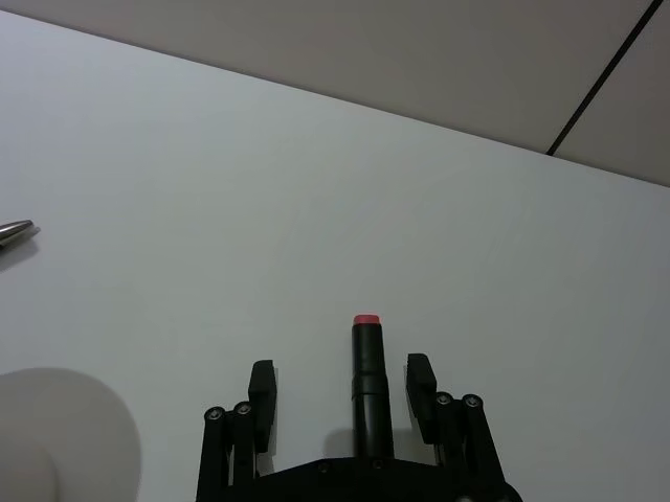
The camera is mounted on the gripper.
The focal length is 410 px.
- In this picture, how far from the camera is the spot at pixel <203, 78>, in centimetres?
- 29.8 centimetres.
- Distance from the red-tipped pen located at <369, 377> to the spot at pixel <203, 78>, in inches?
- 9.7 inches.
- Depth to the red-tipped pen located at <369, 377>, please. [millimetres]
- 166 millimetres.
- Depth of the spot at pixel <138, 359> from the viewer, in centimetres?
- 20.2 centimetres.
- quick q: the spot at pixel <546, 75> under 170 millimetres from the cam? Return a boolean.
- False
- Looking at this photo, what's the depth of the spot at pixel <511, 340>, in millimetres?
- 219 millimetres.
